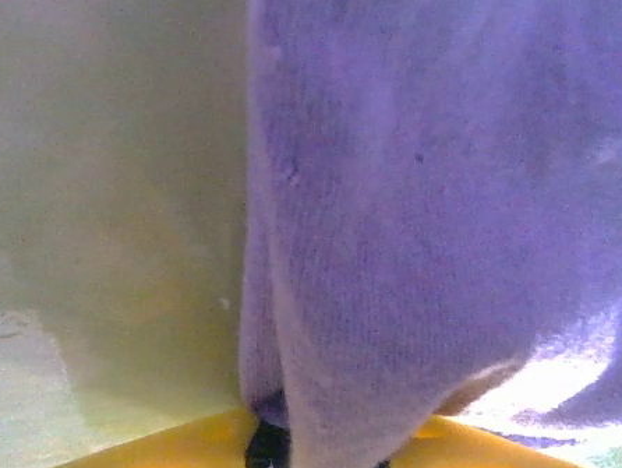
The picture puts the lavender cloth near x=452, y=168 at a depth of 68mm.
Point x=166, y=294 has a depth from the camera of 69mm.
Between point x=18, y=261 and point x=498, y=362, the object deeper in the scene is point x=498, y=362.
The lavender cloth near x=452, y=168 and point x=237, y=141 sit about 27mm from each other.
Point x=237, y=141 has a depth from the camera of 57mm.
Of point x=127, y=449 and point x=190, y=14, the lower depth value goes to point x=190, y=14.
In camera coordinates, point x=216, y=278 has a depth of 69mm.
